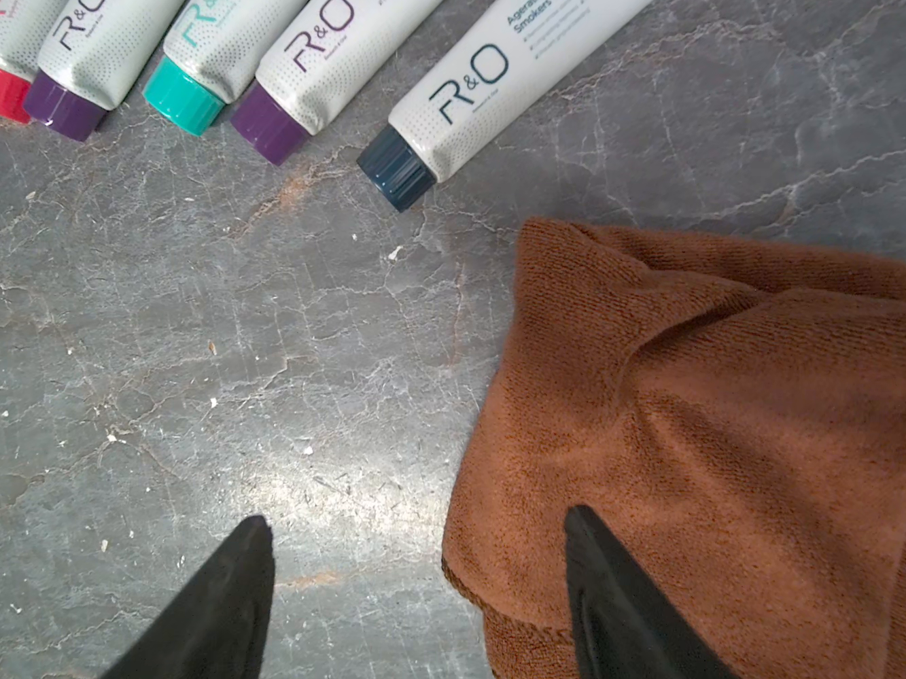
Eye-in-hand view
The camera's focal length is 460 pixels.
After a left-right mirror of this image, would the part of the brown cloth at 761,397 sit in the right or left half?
left

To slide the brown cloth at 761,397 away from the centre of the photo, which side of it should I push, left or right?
left

